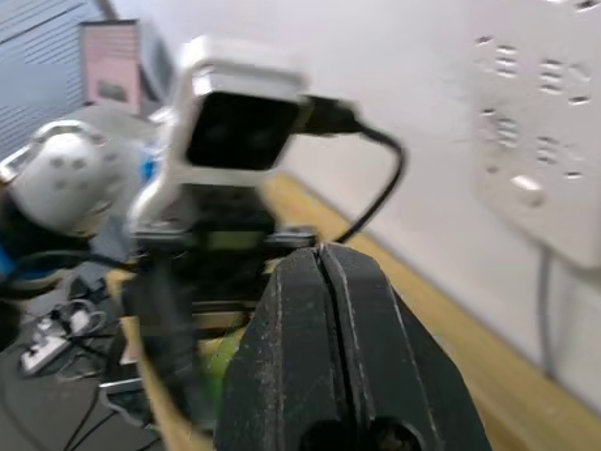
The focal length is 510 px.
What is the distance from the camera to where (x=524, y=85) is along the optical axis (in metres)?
0.23

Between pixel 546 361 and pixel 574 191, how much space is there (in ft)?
0.73

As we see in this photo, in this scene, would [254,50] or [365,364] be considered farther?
[254,50]

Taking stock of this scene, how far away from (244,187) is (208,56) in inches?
2.37

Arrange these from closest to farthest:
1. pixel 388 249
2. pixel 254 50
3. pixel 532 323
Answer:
pixel 254 50 < pixel 532 323 < pixel 388 249

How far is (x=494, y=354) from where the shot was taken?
1.432 feet

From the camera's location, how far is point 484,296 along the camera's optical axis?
44.8 centimetres

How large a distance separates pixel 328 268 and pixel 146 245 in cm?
14.0

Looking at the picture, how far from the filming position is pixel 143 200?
21.4 centimetres

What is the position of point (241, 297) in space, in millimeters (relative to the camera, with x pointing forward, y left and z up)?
(226, 26, -32)

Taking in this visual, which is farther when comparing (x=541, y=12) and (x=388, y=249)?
(x=388, y=249)

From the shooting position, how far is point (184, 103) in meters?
0.18

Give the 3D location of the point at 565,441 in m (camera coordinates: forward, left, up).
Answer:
(0.376, -0.189, -0.154)

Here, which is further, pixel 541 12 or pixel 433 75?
pixel 433 75

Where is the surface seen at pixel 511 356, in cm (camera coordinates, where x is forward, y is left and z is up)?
(43.1, -17.4, -10.8)

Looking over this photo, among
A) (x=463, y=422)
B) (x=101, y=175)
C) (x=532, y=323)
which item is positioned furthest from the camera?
(x=532, y=323)

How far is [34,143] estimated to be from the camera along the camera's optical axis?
271 mm

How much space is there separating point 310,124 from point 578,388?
0.32 m

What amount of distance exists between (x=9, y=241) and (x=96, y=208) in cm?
5.4

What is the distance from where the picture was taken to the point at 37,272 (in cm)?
29.9

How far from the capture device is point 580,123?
8.30 inches

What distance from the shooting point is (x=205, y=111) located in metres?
0.18

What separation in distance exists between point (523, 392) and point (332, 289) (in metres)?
0.39
